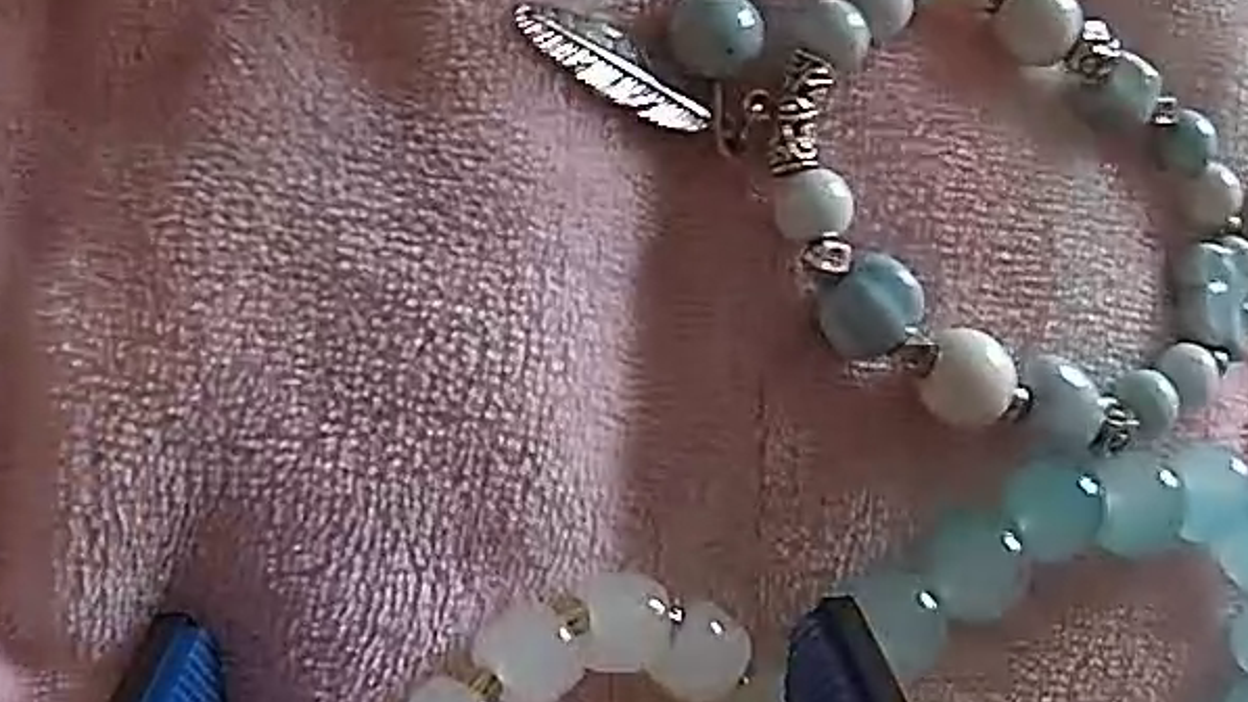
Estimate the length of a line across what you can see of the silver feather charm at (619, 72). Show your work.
Actual span ~ 2.2 cm
Opposite edges: (523, 5), (706, 133)
Span in the image = sqrt((706 - 523)**2 + (133 - 5)**2) = 223 px
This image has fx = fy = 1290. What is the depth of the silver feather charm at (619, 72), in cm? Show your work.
Depth = focal length * actual span / span in the image = 1290 * 2.2 / 223 = 12.7 cm
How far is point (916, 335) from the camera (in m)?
0.12
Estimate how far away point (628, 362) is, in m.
0.12
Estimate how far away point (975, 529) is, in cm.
12.6
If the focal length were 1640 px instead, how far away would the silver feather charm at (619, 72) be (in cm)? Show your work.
Depth = focal length * actual span / span in the image = 1640 * 2.2 / 223 = 16.2 cm
